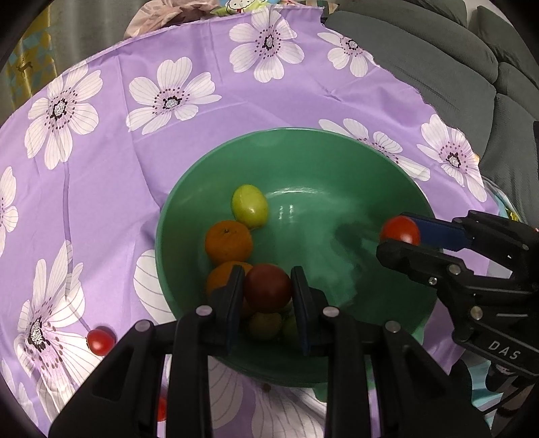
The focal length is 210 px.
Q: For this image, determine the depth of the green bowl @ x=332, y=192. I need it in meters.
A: 0.222 m.
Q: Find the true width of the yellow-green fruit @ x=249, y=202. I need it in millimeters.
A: About 35 mm, judging by the image.
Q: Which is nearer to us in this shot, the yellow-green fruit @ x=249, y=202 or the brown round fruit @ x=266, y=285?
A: That would be the brown round fruit.
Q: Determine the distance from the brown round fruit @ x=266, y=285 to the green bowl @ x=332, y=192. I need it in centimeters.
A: The distance is about 15.2 cm.
